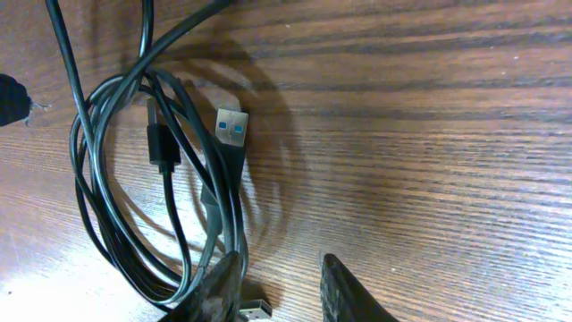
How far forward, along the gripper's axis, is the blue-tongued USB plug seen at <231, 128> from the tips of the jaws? Approximately 38 mm
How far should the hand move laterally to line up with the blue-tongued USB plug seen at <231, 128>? 21 mm left
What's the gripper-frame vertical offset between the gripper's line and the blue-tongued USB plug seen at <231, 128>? 35 mm up
